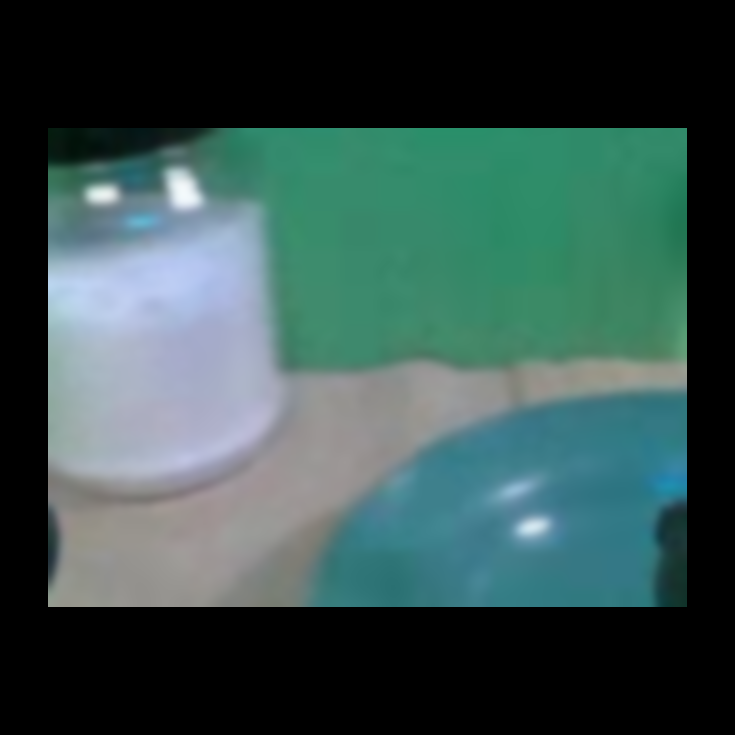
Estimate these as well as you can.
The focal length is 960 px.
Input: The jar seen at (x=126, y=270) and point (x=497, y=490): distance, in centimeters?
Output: about 14.8 centimetres
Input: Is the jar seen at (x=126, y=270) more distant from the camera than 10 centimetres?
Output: yep
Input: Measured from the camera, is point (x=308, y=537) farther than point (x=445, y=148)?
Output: nope
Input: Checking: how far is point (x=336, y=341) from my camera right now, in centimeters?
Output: about 44.1 centimetres
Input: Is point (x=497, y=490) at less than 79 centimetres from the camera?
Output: yep
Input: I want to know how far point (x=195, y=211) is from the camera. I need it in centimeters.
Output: about 33.2 centimetres
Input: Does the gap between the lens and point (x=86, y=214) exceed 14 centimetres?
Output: yep
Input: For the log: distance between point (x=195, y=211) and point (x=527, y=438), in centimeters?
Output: about 14.0 centimetres
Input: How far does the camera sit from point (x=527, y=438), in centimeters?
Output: about 34.3 centimetres
